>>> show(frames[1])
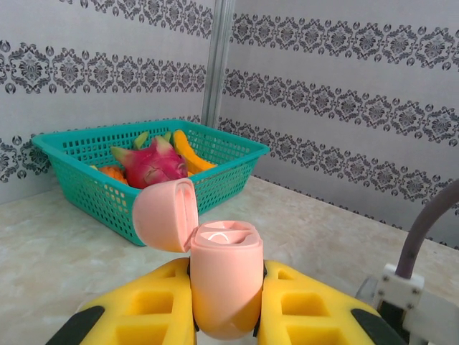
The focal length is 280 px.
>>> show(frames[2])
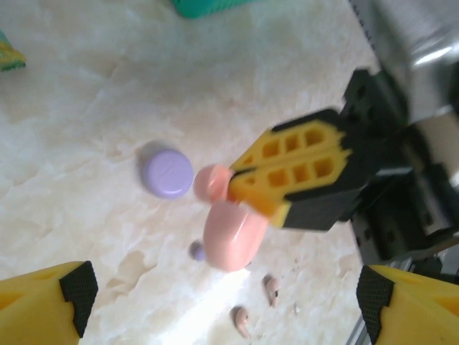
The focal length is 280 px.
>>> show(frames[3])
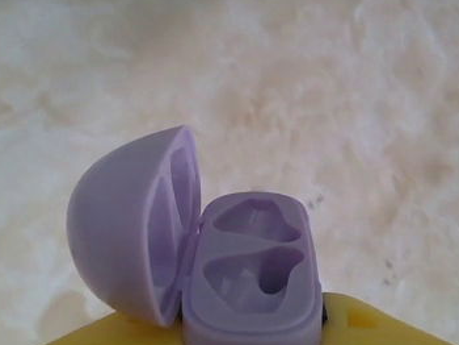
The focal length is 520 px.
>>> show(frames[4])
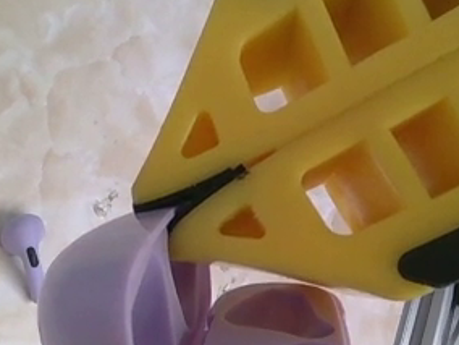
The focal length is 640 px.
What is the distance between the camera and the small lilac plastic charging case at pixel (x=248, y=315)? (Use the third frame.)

It's 7.0 centimeters away.

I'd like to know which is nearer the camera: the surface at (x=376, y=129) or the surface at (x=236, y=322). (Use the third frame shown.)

The surface at (x=236, y=322) is in front.

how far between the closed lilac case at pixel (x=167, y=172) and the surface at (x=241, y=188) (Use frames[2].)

That's roughly 12.8 centimeters.

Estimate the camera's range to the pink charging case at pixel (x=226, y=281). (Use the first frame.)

It's roughly 7.0 centimeters from the lens.

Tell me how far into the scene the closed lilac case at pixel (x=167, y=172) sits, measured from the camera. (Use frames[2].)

Estimated at 26.7 centimeters.

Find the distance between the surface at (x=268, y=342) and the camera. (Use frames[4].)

Close to 8.3 centimeters.

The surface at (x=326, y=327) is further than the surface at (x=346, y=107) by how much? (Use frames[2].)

Around 19.3 centimeters deeper.

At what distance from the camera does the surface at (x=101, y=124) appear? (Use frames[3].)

The camera is 27.2 centimeters from the surface at (x=101, y=124).

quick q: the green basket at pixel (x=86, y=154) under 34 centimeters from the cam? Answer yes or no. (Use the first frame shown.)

no

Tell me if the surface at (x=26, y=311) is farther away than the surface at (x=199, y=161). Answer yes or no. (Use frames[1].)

no

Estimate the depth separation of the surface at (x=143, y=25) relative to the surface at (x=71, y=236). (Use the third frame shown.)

Something like 21.9 centimeters.

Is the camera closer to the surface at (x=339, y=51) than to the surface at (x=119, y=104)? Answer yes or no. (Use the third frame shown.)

no

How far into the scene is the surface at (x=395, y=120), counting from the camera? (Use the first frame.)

Approximately 58.8 centimeters.

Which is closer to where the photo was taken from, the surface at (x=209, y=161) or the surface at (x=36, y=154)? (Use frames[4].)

The surface at (x=209, y=161).

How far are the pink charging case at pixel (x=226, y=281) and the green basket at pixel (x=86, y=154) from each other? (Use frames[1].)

They're about 50.1 centimeters apart.

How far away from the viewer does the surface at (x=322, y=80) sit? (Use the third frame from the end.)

Maybe 45.1 centimeters.

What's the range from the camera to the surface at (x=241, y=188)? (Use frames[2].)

It's about 15.5 centimeters away.

